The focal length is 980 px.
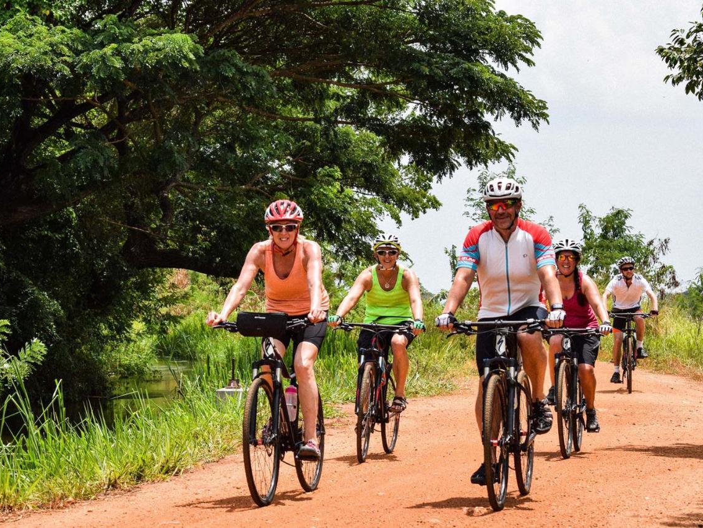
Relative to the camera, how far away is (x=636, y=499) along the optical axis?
675cm

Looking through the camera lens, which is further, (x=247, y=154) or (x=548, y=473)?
(x=247, y=154)

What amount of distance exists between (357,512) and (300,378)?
1.07m

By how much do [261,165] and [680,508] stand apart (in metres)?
13.8

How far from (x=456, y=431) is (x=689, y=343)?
11660 millimetres

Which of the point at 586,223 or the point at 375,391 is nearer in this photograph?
the point at 375,391

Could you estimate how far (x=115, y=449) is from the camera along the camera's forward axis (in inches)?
355

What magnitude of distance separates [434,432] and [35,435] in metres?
4.49

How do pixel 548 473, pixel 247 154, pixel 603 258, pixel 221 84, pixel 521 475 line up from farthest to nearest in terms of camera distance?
pixel 603 258 → pixel 247 154 → pixel 221 84 → pixel 548 473 → pixel 521 475

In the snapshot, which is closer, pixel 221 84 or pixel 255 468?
pixel 255 468

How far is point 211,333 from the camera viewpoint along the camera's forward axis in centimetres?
2877

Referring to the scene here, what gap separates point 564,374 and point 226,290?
15.9 m

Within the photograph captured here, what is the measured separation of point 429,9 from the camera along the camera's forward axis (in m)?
17.8

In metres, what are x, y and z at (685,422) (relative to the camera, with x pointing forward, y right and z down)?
(11.94, 4.06, 1.93)

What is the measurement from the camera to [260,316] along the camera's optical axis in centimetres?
678

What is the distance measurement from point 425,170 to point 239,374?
644cm

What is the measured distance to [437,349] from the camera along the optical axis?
19.1 m

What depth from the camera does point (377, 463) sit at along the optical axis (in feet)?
29.3

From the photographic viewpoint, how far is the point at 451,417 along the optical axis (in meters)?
12.4

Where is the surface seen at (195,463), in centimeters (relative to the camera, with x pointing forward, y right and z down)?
(928, -147, 189)

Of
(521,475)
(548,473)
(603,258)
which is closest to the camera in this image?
(521,475)

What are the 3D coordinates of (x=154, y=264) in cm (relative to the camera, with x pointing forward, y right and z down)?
(2088, -420, 2)

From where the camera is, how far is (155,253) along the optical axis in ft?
67.7
